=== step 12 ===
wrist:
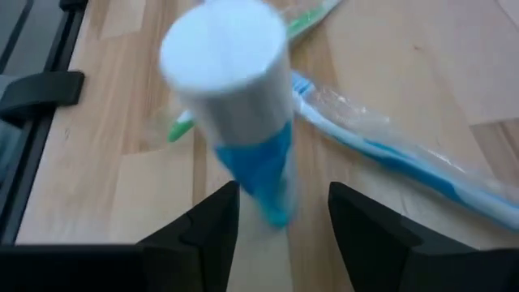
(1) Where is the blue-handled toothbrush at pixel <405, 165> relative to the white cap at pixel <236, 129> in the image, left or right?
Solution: Right
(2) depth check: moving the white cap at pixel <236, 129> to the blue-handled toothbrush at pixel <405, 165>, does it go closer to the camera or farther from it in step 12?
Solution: Farther
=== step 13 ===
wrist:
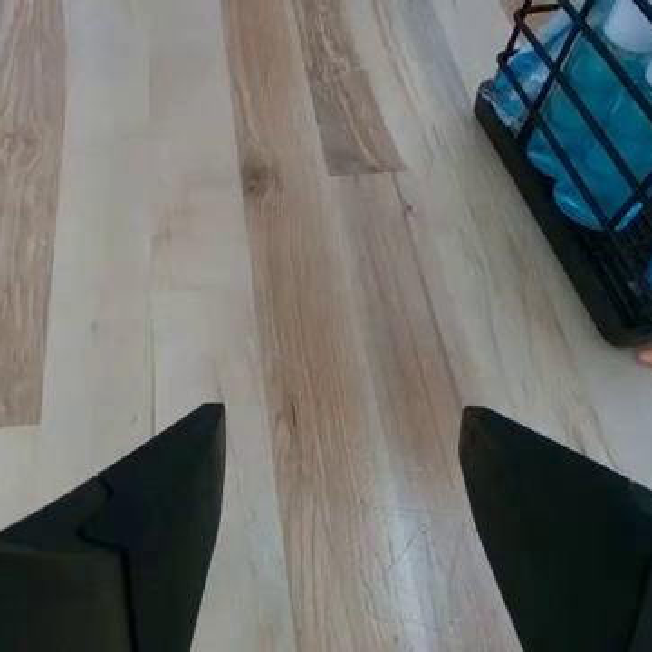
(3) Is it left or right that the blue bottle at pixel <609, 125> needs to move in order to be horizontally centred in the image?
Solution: Left
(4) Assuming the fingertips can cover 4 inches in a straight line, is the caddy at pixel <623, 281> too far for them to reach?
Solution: Yes
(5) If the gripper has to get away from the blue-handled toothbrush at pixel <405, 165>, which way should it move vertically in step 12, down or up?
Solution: Down
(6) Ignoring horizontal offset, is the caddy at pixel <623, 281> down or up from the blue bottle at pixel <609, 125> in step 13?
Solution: Down
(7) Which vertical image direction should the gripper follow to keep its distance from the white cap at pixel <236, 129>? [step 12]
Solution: Down
